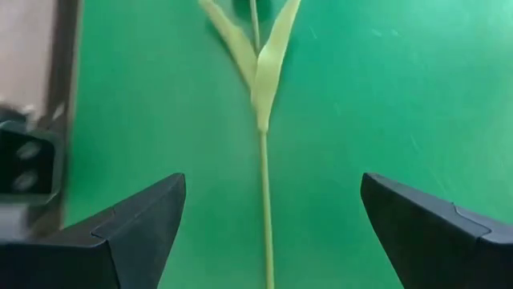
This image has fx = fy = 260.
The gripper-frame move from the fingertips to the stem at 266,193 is 0.3 centimeters to the left, 4.0 centimeters down and 6.0 centimeters forward.
